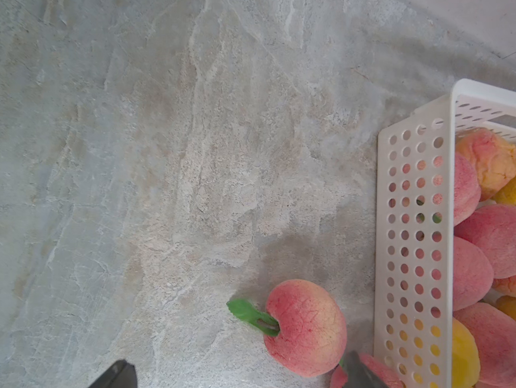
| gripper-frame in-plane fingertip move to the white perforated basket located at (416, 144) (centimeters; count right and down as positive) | (+15.6, -3.1) |
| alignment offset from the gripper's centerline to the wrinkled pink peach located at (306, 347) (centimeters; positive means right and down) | (+4.4, +7.4) |
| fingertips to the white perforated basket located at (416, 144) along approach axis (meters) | 0.180 |
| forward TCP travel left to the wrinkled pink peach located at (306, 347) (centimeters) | 6.6 |
